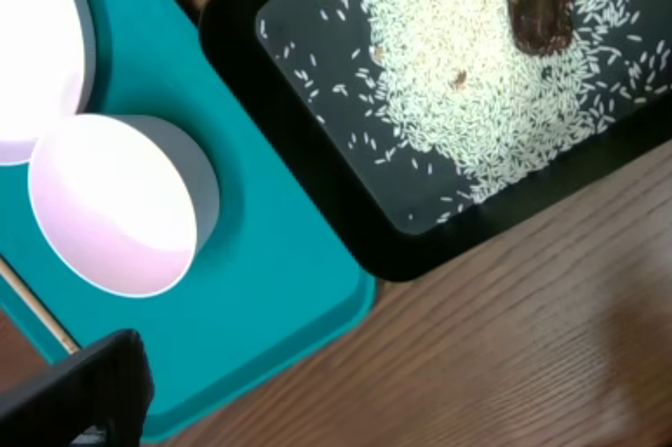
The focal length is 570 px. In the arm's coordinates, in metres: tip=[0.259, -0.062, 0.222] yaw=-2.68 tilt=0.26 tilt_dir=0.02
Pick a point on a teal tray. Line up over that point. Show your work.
Teal tray: pixel (275, 289)
Where the gripper would land: (516, 91)
Offset right in the picture ≈ -0.156 m
Offset up in the picture ≈ -0.148 m
Picture right, in the arm's axes = (cos(yaw), sin(yaw)) = (cos(-2.68), sin(-2.68)) = (-0.895, -0.445)
Picture up, in the arm's axes = (-sin(yaw), cos(yaw)) = (0.445, -0.895)
Move = offset right · picture right + offset up · picture up = -0.156 · (-0.895, -0.445) + (-0.148) · (0.445, -0.895) = (0.074, 0.202) m
Goal = tip + move = (0.259, -0.062) + (0.074, 0.202) = (0.333, 0.140) m
Distance to move = √(0.074² + 0.202²) = 0.215 m
Already lined up (within 0.02 m)? 0.215 ≥ 0.02, so no
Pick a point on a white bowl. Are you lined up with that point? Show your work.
White bowl: pixel (120, 181)
Where the gripper would land: (516, 91)
Offset right in the picture ≈ -0.260 m
Offset up in the picture ≈ -0.074 m
Picture right, in the arm's axes = (cos(yaw), sin(yaw)) = (cos(-2.68), sin(-2.68)) = (-0.895, -0.445)
Picture up, in the arm's axes = (-sin(yaw), cos(yaw)) = (0.445, -0.895)
Move = offset right · picture right + offset up · picture up = -0.260 · (-0.895, -0.445) + (-0.074) · (0.445, -0.895) = (0.200, 0.182) m
Goal = tip + move = (0.259, -0.062) + (0.200, 0.182) = (0.459, 0.120) m
Distance to move = √(0.200² + 0.182²) = 0.270 m
Lined up (within 0.02 m)? 0.270 ≥ 0.02, so no
